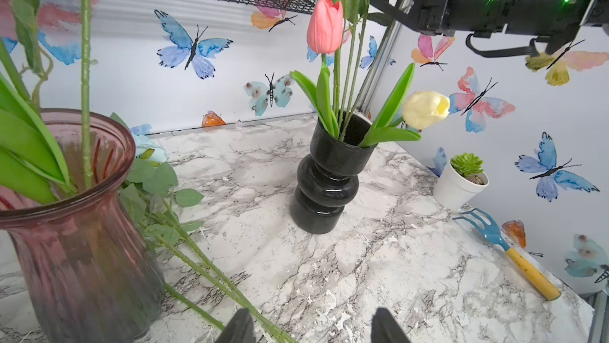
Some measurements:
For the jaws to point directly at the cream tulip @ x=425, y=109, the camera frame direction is up.
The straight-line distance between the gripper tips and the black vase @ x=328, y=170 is 284 mm.
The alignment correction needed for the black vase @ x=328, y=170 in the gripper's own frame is 30 mm to the right and 78 mm down.
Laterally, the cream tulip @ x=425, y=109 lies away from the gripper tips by 104 mm to the right.
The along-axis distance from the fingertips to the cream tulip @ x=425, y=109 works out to 165 mm.
